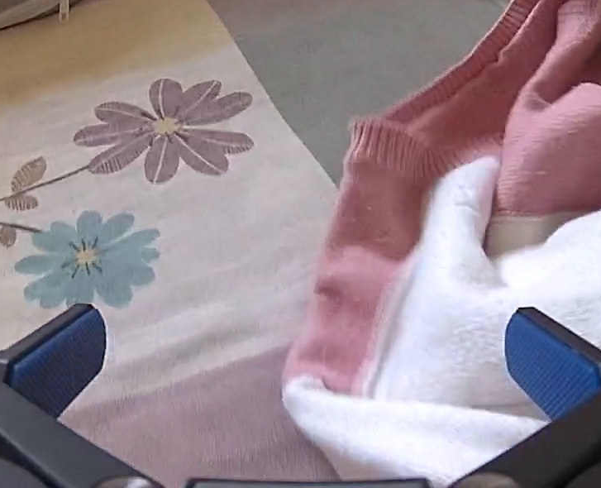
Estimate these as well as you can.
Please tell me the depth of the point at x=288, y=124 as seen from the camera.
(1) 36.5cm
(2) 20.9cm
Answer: (1)
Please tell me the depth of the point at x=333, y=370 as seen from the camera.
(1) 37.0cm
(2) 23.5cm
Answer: (2)
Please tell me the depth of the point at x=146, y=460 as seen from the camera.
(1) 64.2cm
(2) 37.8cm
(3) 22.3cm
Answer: (3)
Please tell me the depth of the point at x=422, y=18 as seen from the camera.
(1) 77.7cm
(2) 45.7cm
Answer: (2)
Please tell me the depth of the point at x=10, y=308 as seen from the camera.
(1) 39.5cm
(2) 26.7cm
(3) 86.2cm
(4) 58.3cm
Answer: (2)
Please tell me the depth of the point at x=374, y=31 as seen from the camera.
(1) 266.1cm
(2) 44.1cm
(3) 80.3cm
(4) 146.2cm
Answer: (2)
